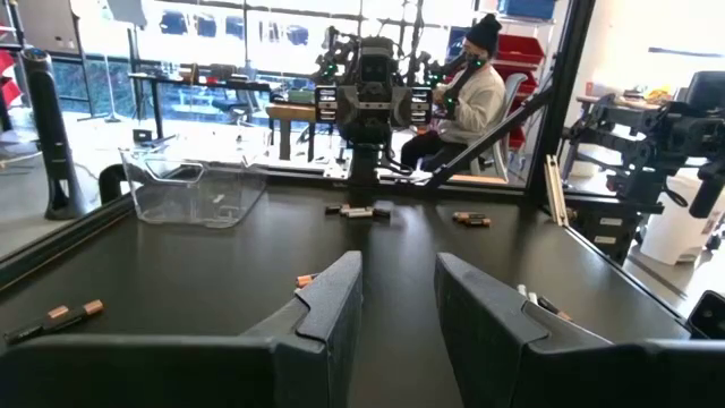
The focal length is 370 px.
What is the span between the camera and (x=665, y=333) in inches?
17.38

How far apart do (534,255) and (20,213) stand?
9.343ft

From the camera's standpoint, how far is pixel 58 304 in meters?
0.379

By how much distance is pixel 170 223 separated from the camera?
0.578m

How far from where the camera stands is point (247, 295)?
16.88 inches

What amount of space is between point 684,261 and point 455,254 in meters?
2.580

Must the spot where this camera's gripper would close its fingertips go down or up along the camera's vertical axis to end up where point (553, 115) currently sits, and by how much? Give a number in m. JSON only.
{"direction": "up", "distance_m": 0.211}

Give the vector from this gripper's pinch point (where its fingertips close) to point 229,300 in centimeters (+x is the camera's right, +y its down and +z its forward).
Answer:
(-16.5, 8.7, 30.6)

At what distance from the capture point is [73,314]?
35.3 cm

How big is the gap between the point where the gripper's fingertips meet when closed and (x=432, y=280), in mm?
413

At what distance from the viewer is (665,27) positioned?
3257 millimetres

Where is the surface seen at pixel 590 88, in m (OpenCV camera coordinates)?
(2.159, -1.138, 3.485)

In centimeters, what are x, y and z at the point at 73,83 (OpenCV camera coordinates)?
(-292.2, -124.1, 361.7)

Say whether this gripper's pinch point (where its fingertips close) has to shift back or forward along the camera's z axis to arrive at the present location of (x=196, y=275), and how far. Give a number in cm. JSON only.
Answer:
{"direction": "forward", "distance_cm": 34.5}

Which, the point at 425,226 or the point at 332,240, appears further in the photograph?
the point at 425,226

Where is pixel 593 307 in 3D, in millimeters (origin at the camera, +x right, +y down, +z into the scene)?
(302, 133, 483)

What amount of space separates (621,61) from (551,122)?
11.487ft

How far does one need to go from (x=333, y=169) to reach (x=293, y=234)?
0.289m

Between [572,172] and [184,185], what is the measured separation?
10.490 feet

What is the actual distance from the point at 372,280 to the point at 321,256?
3.49 inches

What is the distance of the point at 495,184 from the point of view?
0.894 meters

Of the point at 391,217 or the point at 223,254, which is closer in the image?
the point at 223,254

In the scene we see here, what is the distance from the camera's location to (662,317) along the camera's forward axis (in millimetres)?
477

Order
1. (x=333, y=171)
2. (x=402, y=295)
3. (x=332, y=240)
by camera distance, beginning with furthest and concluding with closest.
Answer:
(x=333, y=171)
(x=332, y=240)
(x=402, y=295)

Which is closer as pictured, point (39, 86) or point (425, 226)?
point (425, 226)

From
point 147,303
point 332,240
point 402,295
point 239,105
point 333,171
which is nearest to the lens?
point 147,303

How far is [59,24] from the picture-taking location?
132.90 inches
